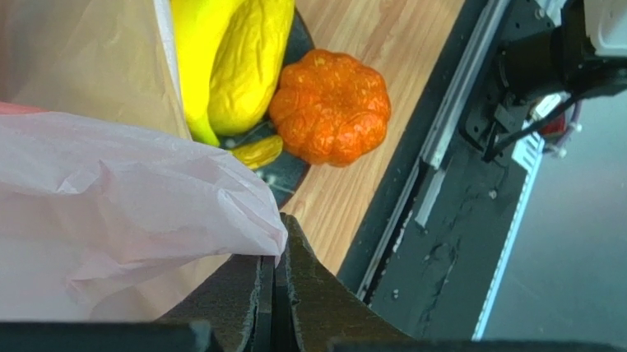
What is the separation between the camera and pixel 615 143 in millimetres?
664

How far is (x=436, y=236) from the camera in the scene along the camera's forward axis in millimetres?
482

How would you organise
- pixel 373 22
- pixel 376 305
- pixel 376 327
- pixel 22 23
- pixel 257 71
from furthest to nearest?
pixel 373 22 → pixel 376 305 → pixel 257 71 → pixel 22 23 → pixel 376 327

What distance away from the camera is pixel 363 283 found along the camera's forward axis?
1.453ft

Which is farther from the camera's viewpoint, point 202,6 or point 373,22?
point 373,22

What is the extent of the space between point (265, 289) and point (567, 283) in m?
0.563

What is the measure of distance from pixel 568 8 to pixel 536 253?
24.0 centimetres

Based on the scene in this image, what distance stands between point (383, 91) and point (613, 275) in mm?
438

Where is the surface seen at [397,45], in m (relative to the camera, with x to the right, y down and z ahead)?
(0.074, -0.117, 0.483)

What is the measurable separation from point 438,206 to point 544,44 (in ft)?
0.592

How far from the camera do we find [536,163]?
1.875 ft

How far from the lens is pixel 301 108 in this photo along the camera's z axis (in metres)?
0.340

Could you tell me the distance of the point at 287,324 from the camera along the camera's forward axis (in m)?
0.083

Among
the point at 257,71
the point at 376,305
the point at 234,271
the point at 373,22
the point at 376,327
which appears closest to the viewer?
the point at 376,327

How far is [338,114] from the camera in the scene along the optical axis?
0.341m

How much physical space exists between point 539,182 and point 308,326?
54.5 centimetres

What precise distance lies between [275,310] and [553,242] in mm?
546

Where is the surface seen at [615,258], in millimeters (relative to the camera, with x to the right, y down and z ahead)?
(346, 95, 636)

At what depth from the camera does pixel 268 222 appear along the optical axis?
0.117 metres

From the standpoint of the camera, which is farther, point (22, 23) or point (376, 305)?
point (376, 305)

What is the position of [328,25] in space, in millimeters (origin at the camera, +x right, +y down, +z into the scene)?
(12, -124, 441)

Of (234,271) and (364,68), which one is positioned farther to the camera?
(364,68)

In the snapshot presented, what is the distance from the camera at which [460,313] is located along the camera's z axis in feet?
1.593
